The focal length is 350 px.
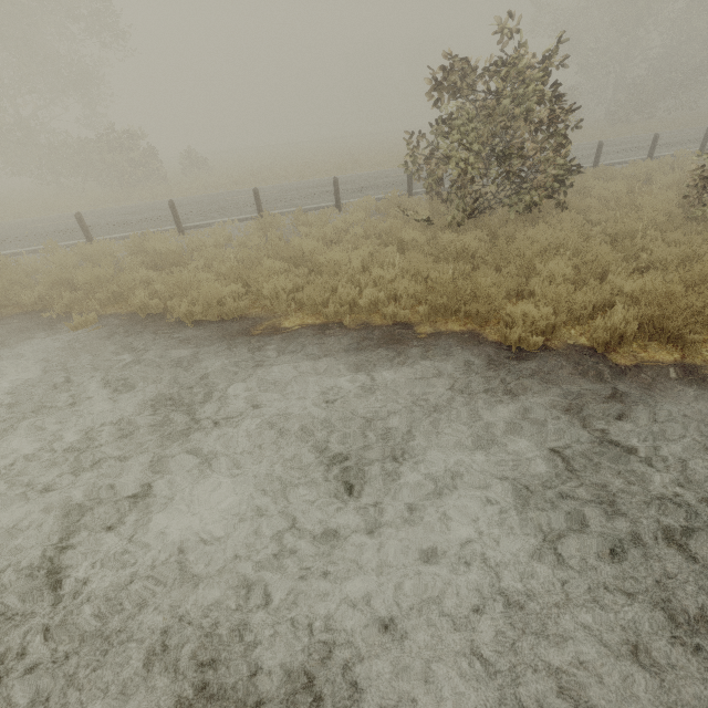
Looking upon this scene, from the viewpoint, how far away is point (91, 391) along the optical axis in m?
5.07

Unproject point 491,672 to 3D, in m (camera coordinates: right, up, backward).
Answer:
(0.86, -1.98, -2.21)

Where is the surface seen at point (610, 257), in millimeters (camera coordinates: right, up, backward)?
(4086, 1544, -5648)

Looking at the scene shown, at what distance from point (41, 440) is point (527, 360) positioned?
614 cm

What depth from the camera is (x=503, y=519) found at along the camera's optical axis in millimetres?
2988

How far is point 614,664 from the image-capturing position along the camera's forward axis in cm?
218

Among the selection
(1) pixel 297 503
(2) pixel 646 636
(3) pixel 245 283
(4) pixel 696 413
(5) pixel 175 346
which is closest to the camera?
(2) pixel 646 636

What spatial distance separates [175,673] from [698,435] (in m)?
4.85

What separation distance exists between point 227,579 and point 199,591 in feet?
0.69

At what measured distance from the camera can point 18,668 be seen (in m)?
2.46

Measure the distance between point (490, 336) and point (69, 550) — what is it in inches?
208

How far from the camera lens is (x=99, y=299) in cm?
744

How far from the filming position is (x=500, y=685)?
2.15m

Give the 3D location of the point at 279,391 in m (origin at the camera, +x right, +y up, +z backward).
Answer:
(-0.98, -0.48, -4.62)

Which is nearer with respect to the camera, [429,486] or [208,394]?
[429,486]

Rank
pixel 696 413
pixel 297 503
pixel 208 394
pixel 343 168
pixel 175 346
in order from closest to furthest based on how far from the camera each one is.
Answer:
1. pixel 297 503
2. pixel 696 413
3. pixel 208 394
4. pixel 175 346
5. pixel 343 168

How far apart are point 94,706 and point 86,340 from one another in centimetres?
567

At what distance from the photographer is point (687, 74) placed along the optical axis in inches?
1075

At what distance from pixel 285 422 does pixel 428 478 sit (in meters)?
1.75

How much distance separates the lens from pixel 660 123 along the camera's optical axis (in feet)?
80.1

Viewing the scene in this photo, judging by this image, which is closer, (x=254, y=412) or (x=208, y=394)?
(x=254, y=412)

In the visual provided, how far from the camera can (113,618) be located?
2.65m
